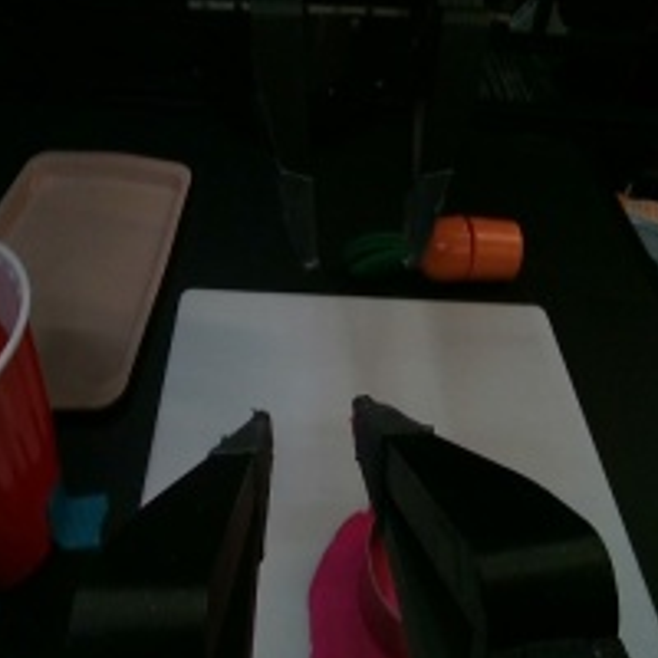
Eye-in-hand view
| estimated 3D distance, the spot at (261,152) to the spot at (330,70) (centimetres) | 9 |
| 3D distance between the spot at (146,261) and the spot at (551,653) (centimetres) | 34 |
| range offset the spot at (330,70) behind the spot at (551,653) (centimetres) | 40 |
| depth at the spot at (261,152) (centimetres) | 46 |
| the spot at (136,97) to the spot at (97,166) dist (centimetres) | 10 |
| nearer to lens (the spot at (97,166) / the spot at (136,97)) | spot at (97,166) |
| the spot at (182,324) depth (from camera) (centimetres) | 33 |
